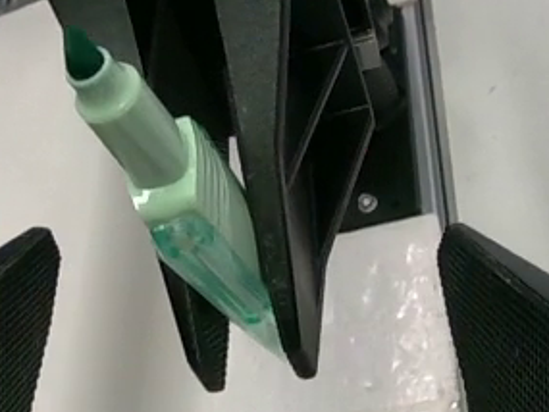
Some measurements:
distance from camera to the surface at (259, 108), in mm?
149 mm
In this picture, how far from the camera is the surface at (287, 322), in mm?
150 mm
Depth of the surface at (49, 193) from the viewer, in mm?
705 mm
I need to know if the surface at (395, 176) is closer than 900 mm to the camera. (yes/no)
yes
